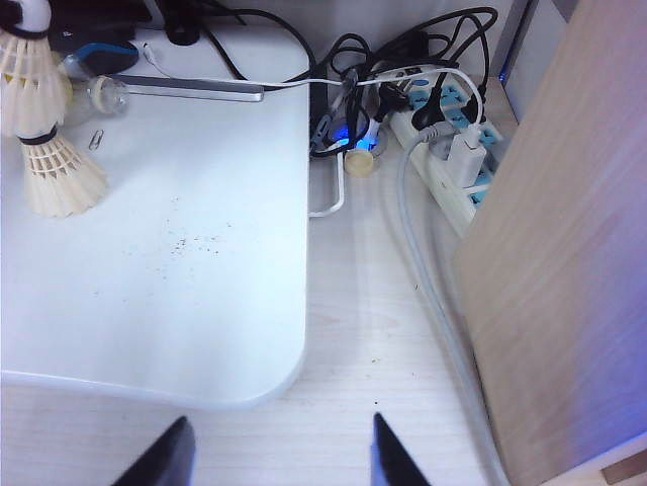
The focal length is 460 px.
the shuttlecock near (66, 184) separation from fingertips (centimeters): 32.1
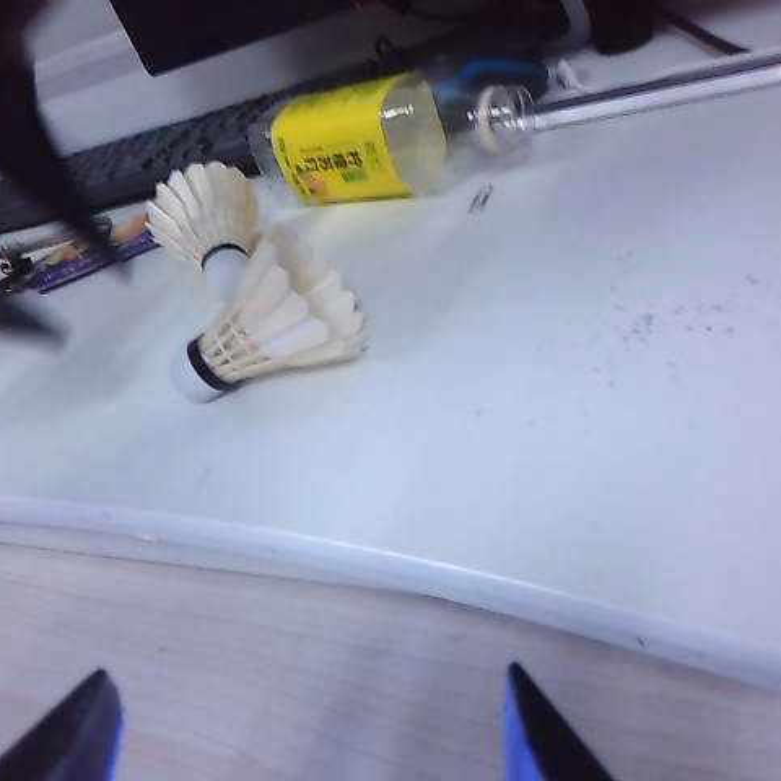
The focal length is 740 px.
the shuttlecock near (204, 212) separation from fingertips (centimeters): 36.0
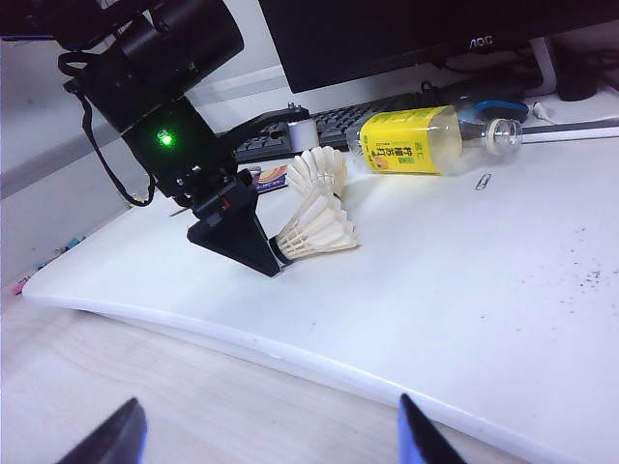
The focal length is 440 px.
the bottle separation from fingertips (centimeters): 35.6
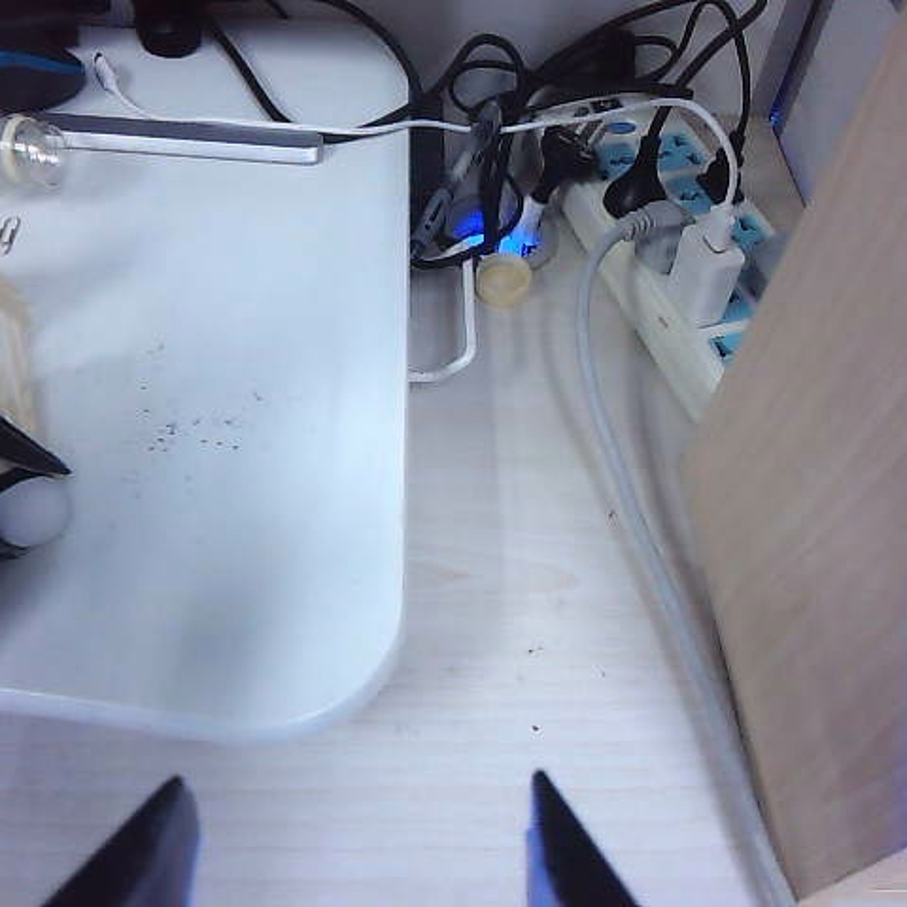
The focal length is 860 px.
the power strip near (692, 354) separation from fingertips (centimeters): 37.9
